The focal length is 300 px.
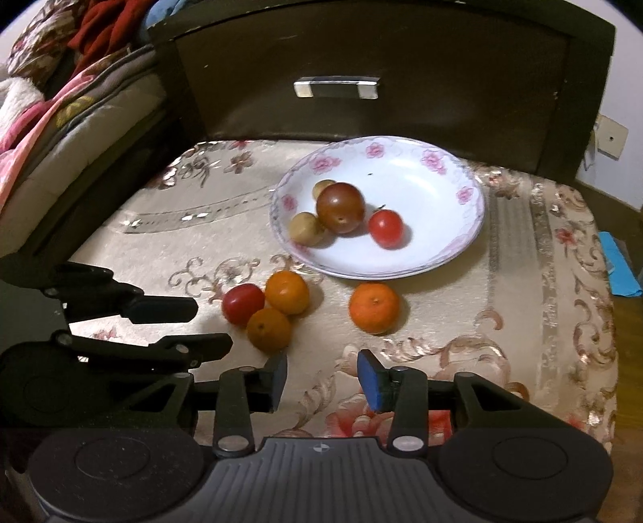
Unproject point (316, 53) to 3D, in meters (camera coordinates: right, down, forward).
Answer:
(-0.007, -0.241, 0.243)

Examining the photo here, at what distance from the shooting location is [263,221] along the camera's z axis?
0.945 ft

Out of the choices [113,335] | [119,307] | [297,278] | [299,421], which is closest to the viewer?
[119,307]

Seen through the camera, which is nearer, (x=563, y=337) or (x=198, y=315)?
(x=563, y=337)

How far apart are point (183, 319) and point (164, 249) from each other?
5.31 inches

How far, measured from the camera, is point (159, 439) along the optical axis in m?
0.052

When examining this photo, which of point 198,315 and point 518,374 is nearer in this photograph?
point 518,374

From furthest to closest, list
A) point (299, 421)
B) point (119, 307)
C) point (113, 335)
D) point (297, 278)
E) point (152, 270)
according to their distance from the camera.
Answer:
1. point (152, 270)
2. point (113, 335)
3. point (297, 278)
4. point (299, 421)
5. point (119, 307)

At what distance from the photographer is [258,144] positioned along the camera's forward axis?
358 millimetres

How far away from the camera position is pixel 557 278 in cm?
19.3

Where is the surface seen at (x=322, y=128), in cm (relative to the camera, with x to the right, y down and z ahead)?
(-0.1, -18.6, 32.3)

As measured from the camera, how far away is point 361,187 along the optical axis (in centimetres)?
28.3

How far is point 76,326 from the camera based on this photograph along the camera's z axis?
9.70 inches

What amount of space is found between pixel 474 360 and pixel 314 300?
12.6 centimetres

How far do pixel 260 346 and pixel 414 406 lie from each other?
0.474 feet

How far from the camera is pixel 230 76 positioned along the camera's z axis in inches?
11.66

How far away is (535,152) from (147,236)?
0.444 meters

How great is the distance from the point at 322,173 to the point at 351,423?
233 millimetres

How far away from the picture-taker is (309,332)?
0.703 feet

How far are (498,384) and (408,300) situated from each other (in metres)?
0.090

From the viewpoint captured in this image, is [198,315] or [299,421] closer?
[299,421]

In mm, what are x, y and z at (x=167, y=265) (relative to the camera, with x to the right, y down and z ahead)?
(-160, -19, 275)

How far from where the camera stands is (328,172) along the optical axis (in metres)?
0.291
